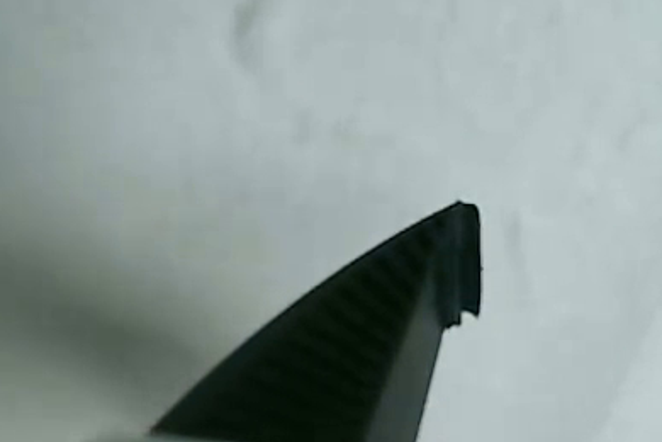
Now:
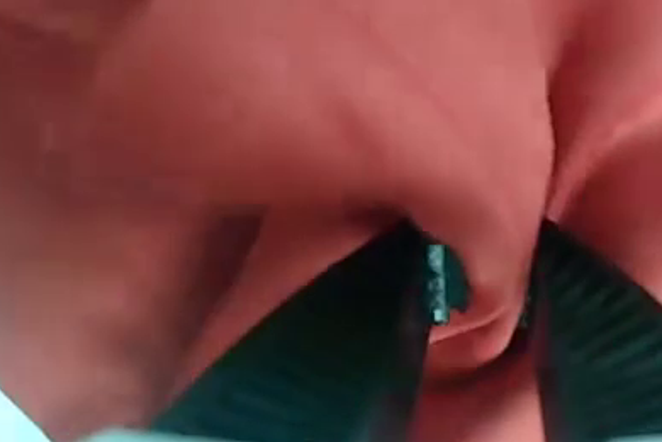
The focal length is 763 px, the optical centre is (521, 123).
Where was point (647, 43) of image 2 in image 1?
out of view
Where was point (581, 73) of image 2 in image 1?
out of view
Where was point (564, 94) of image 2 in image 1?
out of view
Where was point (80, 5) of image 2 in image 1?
out of view
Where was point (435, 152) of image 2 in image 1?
out of view
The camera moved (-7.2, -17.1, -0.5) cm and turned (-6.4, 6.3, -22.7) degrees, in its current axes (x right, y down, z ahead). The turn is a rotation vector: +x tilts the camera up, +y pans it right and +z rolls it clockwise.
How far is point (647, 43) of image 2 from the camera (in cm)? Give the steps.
Same point in image 1: out of view, so can't triangulate
Depth by eye ≈ 13.3 cm
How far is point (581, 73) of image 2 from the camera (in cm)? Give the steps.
Same point in image 1: out of view, so can't triangulate
Depth by eye ≈ 13.4 cm
